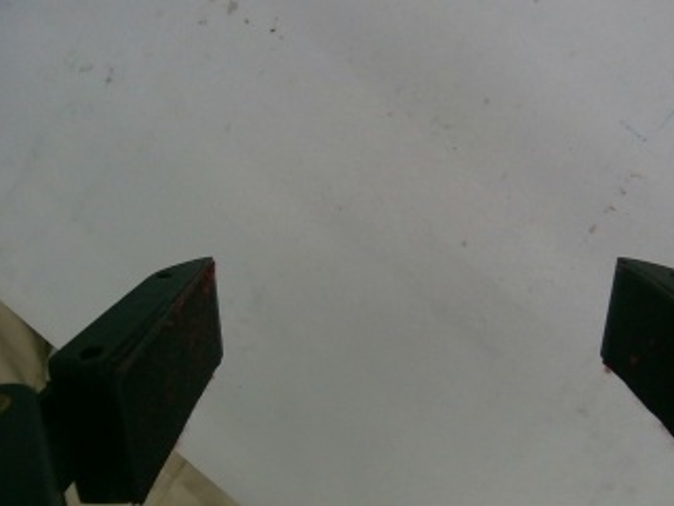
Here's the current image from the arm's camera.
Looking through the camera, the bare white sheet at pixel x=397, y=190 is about 21 centimetres away.
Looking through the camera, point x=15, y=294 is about 24 centimetres away.
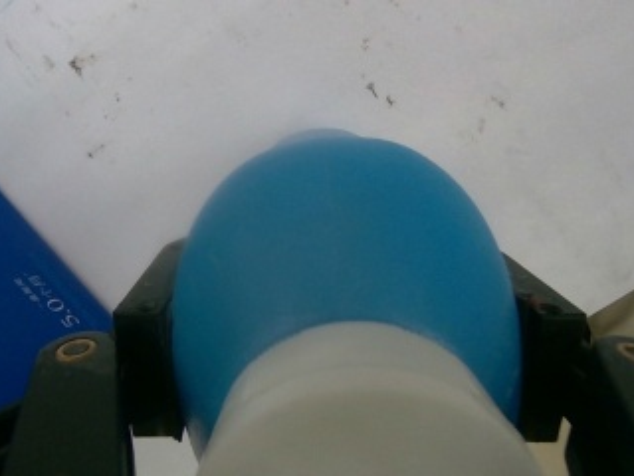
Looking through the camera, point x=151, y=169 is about 21 centimetres away.
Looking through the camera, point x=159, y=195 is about 21 centimetres away.
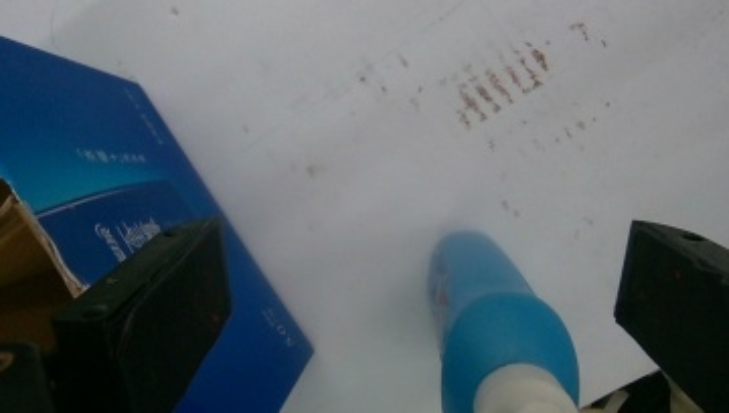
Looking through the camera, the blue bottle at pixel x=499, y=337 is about 15 centimetres away.
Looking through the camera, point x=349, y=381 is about 33 centimetres away.
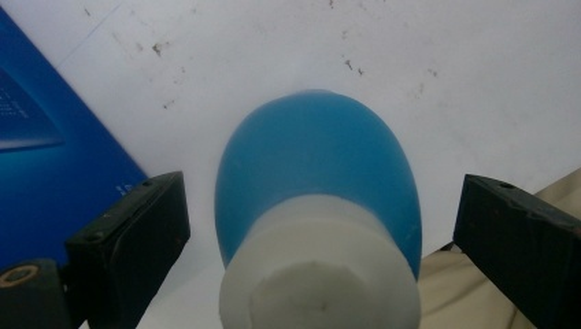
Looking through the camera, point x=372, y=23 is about 21 centimetres away.
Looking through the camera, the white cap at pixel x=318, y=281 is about 6 centimetres away.
